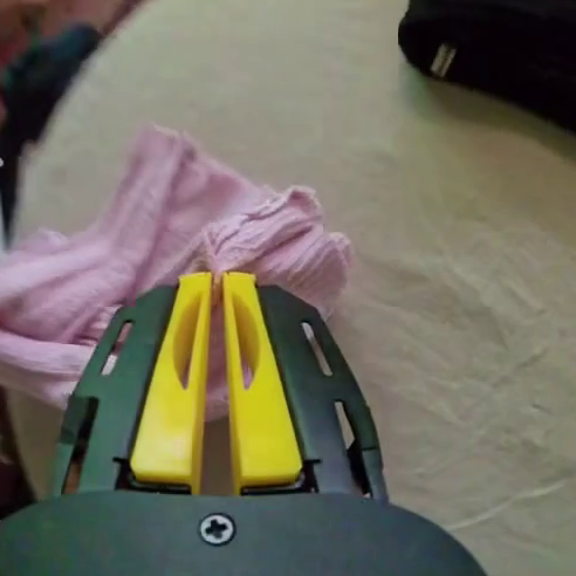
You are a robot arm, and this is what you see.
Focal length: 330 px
i need the depth for the spot at pixel (x=423, y=477)
Report lengths in metres.
Relative to the camera, the spot at pixel (x=423, y=477) sits at a depth of 0.205 m.
How far is the spot at pixel (x=487, y=422) from me, looking through this camera in metres?
In camera coordinates, the spot at pixel (x=487, y=422) has a depth of 0.199 m.
What's the 3D distance the spot at pixel (x=423, y=477) to the spot at pixel (x=456, y=376) in metres?
The Euclidean distance from the spot at pixel (x=423, y=477) to the spot at pixel (x=456, y=376) measures 0.073 m.
does the spot at pixel (x=456, y=376) exceed 0.27 m in distance from the camera
No.
How much further from the camera does the spot at pixel (x=422, y=100) appear to be than the spot at pixel (x=251, y=506) in metres?
The spot at pixel (x=422, y=100) is farther from the camera than the spot at pixel (x=251, y=506) by 0.192 m.
